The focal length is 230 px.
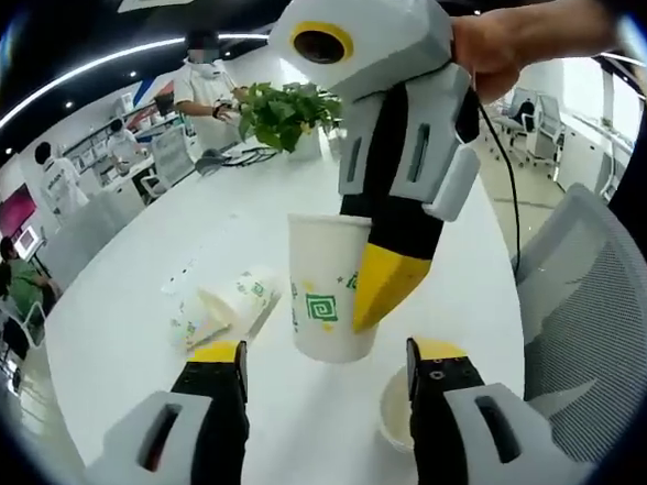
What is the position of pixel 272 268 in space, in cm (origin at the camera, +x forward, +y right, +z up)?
(39.5, -8.8, -4.6)

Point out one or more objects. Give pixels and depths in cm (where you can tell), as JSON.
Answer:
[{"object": "white table", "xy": [131, 333]}, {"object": "upright cup", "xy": [329, 289], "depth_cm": 11.4}, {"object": "potted plant", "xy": [288, 113], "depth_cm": 59.7}]

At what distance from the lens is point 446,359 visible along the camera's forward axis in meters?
0.081

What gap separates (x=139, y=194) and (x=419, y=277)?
2953 millimetres

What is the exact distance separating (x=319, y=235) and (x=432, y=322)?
23.7 centimetres

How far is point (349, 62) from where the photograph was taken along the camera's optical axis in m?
0.083

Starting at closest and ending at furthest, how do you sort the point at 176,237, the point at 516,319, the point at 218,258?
the point at 516,319 < the point at 218,258 < the point at 176,237

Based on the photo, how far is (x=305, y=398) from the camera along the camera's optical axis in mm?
221

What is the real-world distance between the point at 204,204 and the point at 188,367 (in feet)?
2.295

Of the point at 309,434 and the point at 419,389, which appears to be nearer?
the point at 419,389

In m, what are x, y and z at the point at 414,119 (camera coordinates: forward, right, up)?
(0.086, 0.040, 0.053)

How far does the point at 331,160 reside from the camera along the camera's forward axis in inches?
29.21

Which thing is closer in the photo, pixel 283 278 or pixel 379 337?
pixel 379 337

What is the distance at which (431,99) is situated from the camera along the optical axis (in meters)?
0.077

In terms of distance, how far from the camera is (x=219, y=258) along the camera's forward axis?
44.0 centimetres

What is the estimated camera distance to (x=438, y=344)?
9.5 centimetres

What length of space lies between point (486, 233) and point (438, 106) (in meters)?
0.389

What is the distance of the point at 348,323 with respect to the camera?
0.378 ft
